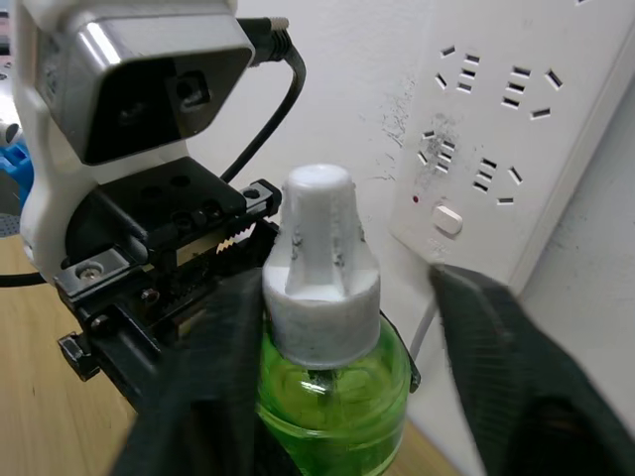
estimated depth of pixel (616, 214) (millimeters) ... 162
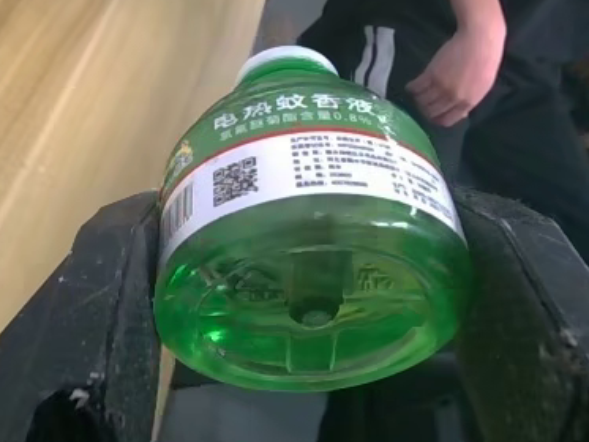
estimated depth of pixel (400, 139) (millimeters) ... 82
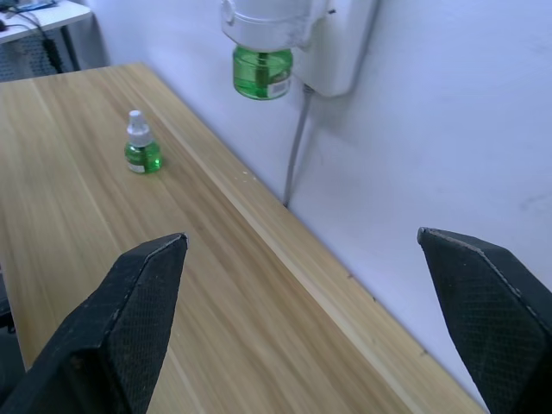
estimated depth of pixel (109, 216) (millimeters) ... 390
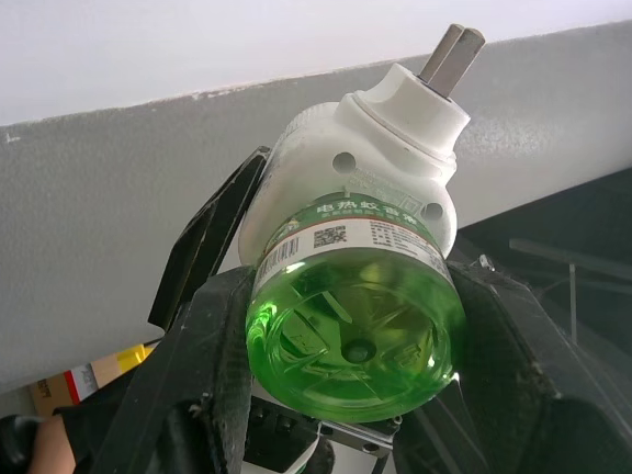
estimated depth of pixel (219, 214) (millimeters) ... 122
